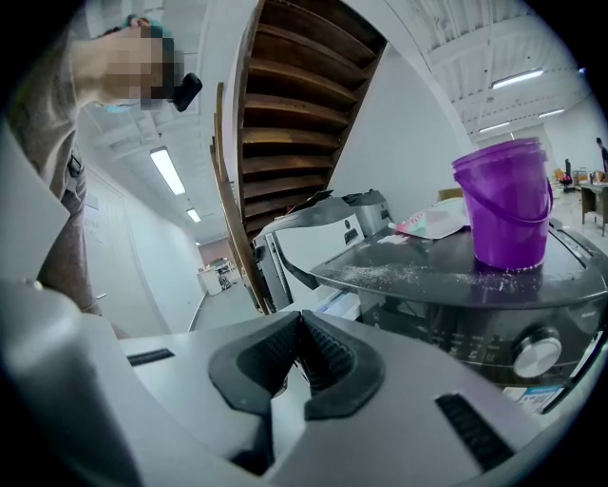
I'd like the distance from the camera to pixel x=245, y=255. Approximately 156.3 centimeters.
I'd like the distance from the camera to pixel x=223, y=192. Approximately 147.0 centimeters.
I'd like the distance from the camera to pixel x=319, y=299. Approximately 35.6 centimeters.
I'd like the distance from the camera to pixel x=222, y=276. Approximately 396.9 centimeters.
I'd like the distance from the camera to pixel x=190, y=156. Approximately 162.2 centimeters.
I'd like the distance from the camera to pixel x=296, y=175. Approximately 166.5 centimeters.
